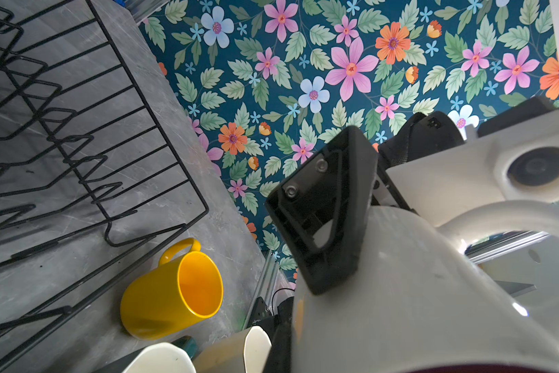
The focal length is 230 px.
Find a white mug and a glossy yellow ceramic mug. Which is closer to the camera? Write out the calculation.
White mug: pixel (445, 332), depth ≈ 5.2 cm
Glossy yellow ceramic mug: pixel (174, 296), depth ≈ 25.5 cm
Depths: 5.2 < 25.5
Closer: white mug
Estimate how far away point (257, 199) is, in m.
0.76
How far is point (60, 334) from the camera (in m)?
0.23
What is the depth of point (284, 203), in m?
0.12
